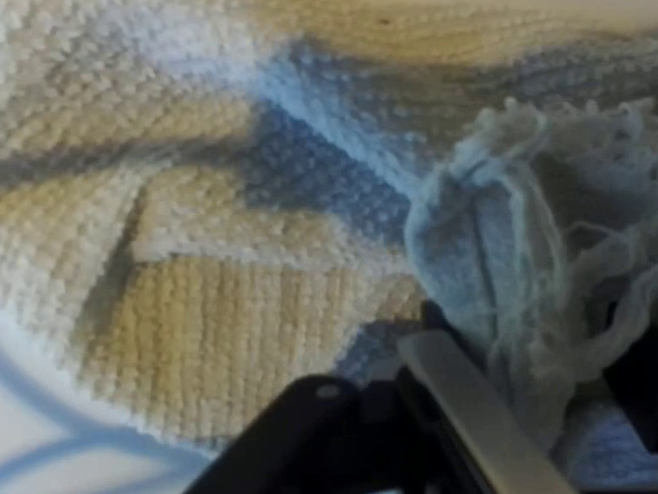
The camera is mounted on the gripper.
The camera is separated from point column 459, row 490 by 92 mm.
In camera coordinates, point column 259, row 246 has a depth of 152 mm.
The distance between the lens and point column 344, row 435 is 110 mm.
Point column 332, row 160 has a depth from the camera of 147 mm.
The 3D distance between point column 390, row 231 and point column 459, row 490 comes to 69 mm.
